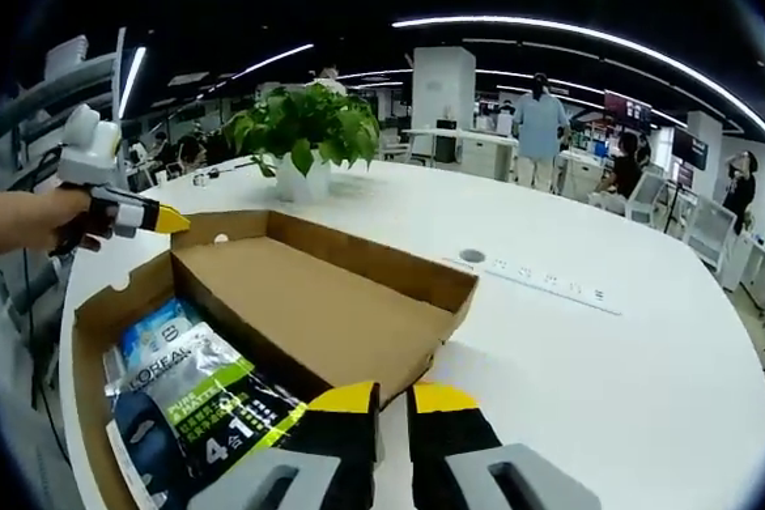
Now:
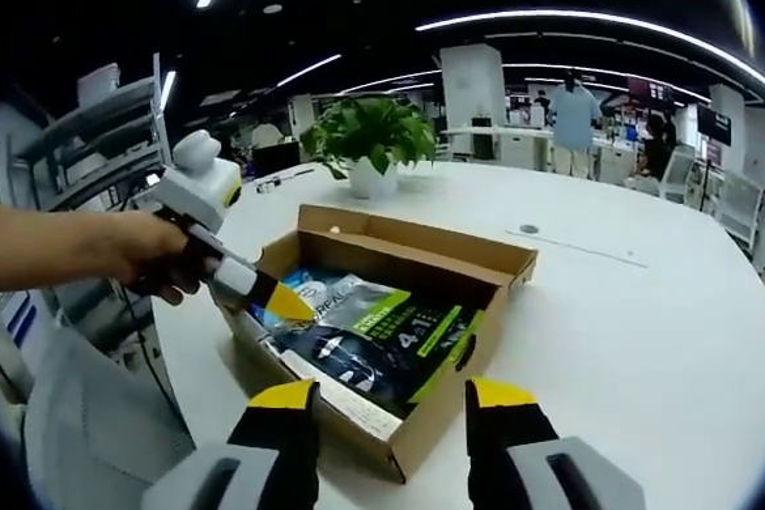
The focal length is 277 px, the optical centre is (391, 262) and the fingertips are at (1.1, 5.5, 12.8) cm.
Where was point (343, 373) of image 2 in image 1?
[144, 474]
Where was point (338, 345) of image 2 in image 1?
[148, 433]
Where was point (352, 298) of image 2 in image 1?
[186, 361]
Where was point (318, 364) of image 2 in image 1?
[130, 450]
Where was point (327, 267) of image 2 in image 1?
[198, 301]
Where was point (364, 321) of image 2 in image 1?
[182, 403]
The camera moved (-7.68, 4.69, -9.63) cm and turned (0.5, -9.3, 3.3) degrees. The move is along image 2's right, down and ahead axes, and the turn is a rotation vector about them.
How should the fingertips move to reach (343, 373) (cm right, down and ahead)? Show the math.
Same point in image 1: (144, 474)
Lens distortion: too large to triangulate
Depth ≈ 18.2 cm
Right of the camera ≈ -3.4 cm
Down from the camera ≈ 7.9 cm
Offset = (right, down, depth) − fingertips = (-3.4, 7.9, 18.2) − (1.1, 5.5, 12.8) = (-4.5, 2.4, 5.4) cm
Is that point where the fingertips would close? no
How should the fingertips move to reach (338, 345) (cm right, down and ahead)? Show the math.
Same point in image 1: (148, 433)
Lens distortion: too large to triangulate
Depth ≈ 20.8 cm
Right of the camera ≈ -4.2 cm
Down from the camera ≈ 6.6 cm
Offset = (right, down, depth) − fingertips = (-4.2, 6.6, 20.8) − (1.1, 5.5, 12.8) = (-5.3, 1.1, 8.0) cm
Is that point where the fingertips would close? no
